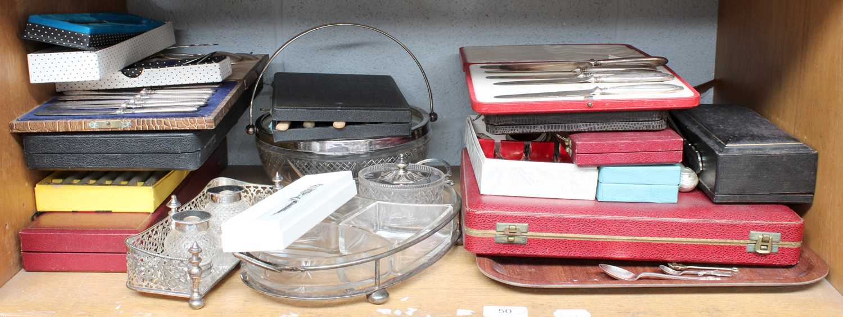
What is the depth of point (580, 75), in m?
1.029
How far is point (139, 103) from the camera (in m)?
0.991
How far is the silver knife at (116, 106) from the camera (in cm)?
97.4
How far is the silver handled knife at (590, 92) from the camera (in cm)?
94.5
